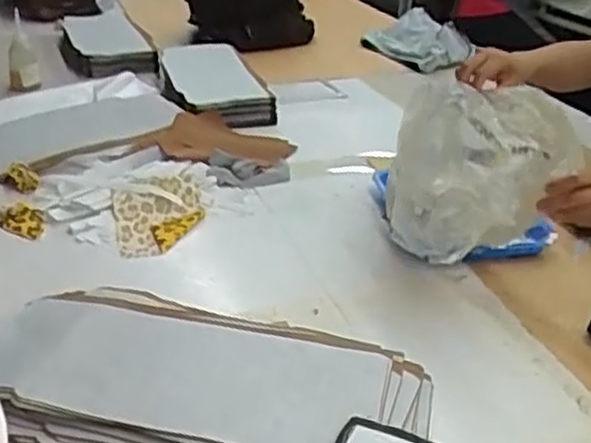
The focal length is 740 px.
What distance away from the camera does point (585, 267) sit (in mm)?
997

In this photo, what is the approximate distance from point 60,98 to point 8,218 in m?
0.45

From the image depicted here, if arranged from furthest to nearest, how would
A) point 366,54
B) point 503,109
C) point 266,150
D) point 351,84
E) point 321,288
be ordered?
point 366,54
point 351,84
point 266,150
point 321,288
point 503,109

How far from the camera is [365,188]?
124.7 centimetres

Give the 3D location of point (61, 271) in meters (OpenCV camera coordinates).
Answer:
(-0.307, 0.066, 0.983)

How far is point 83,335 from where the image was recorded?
2.720 feet

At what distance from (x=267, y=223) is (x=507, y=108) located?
42.7cm

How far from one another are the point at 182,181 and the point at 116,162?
125mm

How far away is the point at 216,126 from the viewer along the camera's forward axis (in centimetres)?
136.7

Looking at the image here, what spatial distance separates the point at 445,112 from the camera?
84.5cm

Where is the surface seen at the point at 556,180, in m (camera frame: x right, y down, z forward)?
(0.287, -0.045, 0.812)

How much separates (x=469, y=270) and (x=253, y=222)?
0.35 metres

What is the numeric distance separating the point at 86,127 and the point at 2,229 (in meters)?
0.38

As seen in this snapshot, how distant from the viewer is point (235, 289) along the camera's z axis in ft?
3.28

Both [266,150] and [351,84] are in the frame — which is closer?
[266,150]

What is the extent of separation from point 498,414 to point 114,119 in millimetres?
898

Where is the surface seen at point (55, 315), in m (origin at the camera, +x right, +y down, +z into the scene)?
(-0.275, 0.107, 0.858)

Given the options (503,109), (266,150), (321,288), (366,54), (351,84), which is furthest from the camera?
(366,54)

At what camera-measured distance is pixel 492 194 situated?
0.84 m

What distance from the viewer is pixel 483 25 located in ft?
7.53

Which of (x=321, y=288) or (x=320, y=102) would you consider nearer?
(x=321, y=288)

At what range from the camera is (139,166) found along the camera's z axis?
3.943ft

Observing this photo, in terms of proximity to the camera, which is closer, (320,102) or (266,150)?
(266,150)
